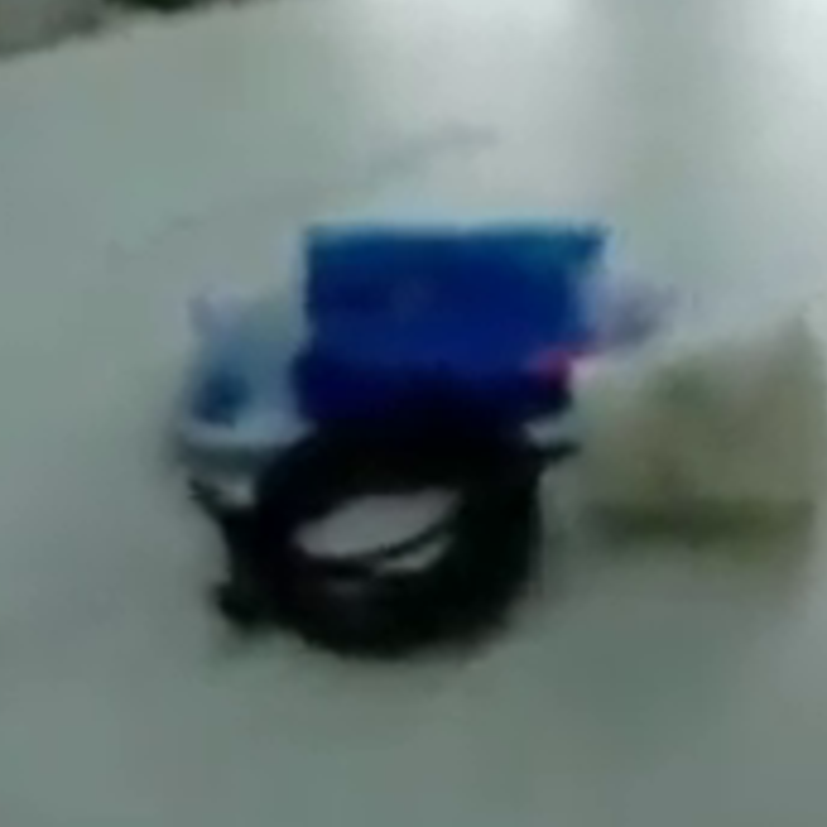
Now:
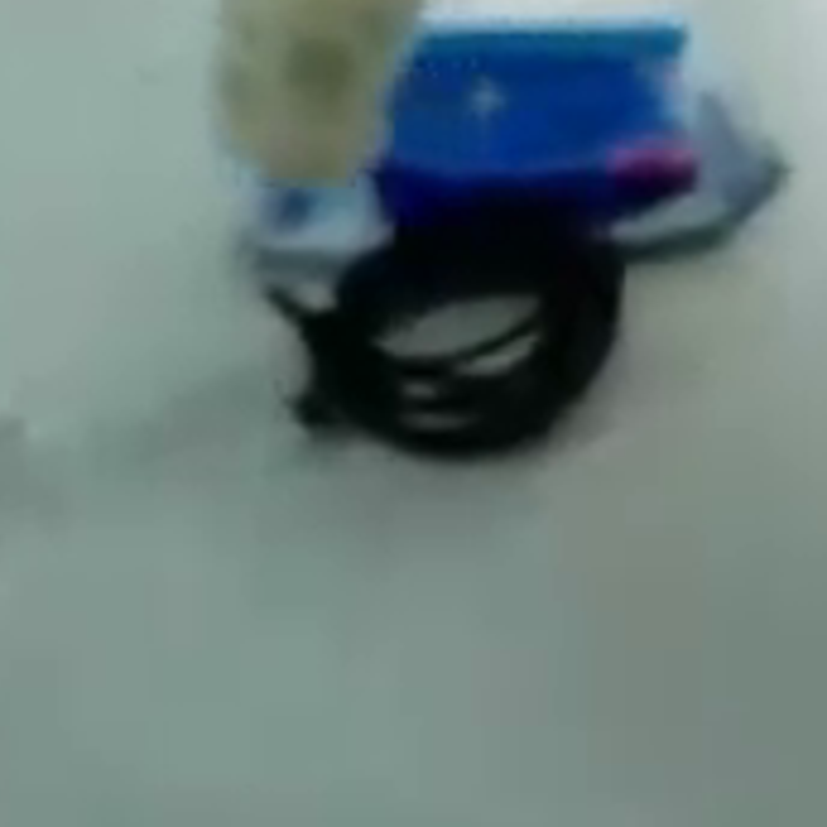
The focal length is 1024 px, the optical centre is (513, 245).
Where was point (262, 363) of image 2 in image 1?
[185, 555]
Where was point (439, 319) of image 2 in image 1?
[359, 517]
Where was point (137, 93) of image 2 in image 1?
[72, 272]
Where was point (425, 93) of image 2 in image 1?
[351, 288]
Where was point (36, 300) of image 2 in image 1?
out of view
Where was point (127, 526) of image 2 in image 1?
[56, 707]
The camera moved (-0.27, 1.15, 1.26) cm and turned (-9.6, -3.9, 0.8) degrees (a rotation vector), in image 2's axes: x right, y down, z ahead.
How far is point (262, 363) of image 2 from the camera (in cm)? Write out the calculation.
Same point in image 1: (185, 555)
Lens distortion: too large to triangulate
Depth by eye ≈ 35.4 cm
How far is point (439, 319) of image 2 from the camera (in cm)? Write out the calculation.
Same point in image 1: (359, 517)
Lens distortion: too large to triangulate
Depth by eye ≈ 36.3 cm
